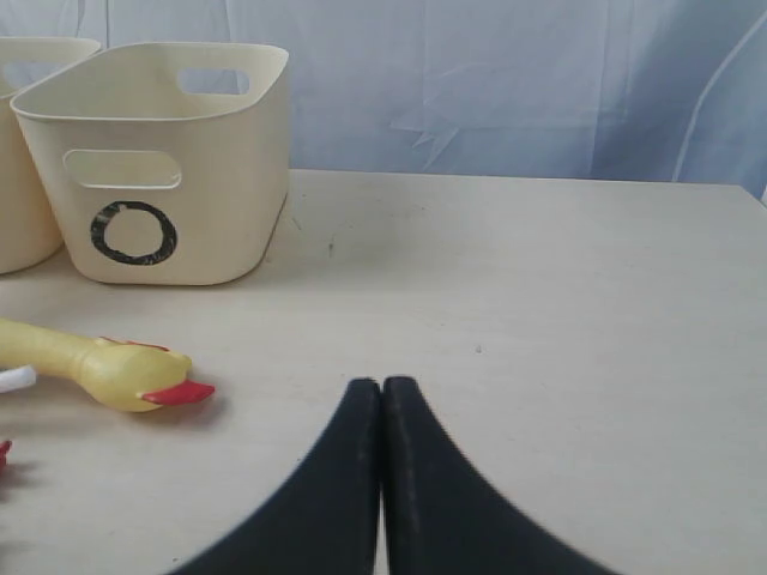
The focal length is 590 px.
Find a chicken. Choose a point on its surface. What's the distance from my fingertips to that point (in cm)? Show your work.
Where the fingertips would meet: pixel (378, 418), depth ≈ 12.0 cm
Chicken: pixel (132, 376), depth ≈ 34.8 cm
Ahead = object depth - fingertip depth = 34.8 - 12.0 = 22.8 cm
Right of the fingertips ≈ -14.5 cm
Down from the fingertips ≈ 3.5 cm
Total distance = √(ahead² + right² + down²) = √(22.8² + (-14.5)² + 3.5²) = 27.2 cm
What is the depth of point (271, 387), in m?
0.390
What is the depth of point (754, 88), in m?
0.756
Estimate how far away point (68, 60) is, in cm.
61.2
